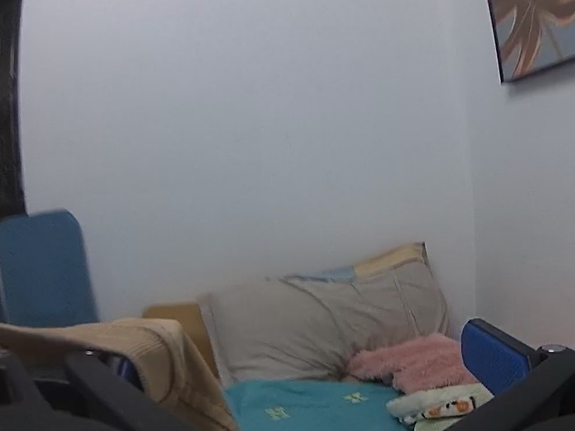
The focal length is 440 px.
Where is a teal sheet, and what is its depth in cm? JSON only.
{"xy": [316, 406], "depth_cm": 96.3}
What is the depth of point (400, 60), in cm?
132.0
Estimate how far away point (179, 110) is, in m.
1.269
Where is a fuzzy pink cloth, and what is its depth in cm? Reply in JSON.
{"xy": [409, 355], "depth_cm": 97.8}
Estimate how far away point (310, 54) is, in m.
1.293
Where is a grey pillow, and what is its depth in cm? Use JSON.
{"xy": [328, 325], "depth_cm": 113.5}
